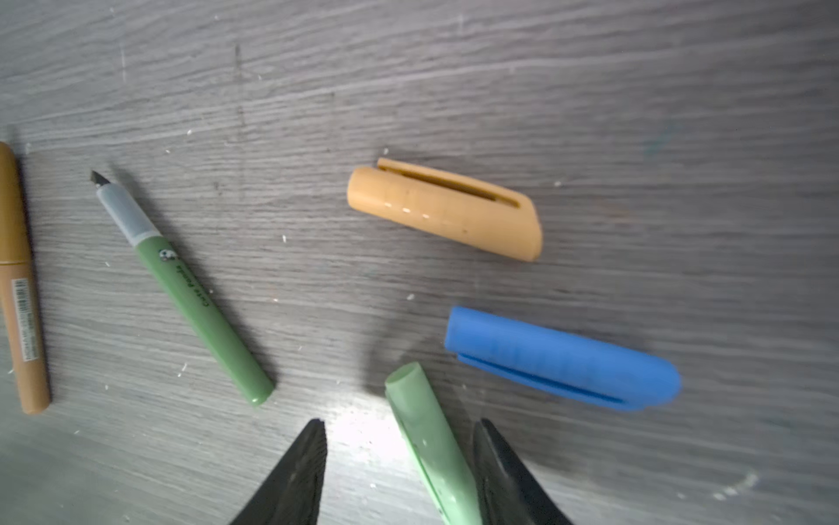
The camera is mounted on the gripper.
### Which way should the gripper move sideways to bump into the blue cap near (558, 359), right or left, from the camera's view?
Right

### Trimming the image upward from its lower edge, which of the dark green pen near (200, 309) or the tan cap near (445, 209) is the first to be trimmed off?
The dark green pen

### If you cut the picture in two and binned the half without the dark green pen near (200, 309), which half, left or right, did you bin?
Right

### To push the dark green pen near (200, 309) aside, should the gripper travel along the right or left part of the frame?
Left

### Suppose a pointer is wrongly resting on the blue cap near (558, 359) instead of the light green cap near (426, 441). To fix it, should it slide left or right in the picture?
Left

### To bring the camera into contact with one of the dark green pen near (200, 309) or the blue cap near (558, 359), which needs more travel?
The dark green pen

